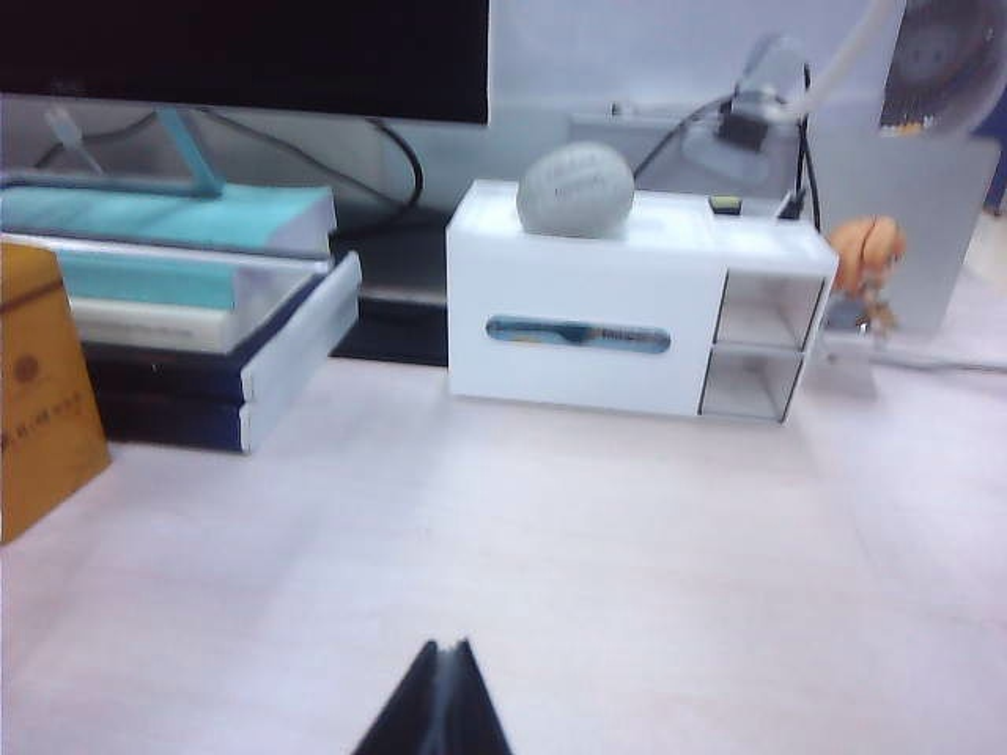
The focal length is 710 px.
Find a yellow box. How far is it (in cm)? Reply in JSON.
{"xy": [54, 449], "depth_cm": 37.8}
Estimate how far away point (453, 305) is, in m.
0.462
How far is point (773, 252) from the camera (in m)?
0.432
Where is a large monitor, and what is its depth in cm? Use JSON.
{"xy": [394, 58], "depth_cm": 41.7}
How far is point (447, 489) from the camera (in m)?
0.411
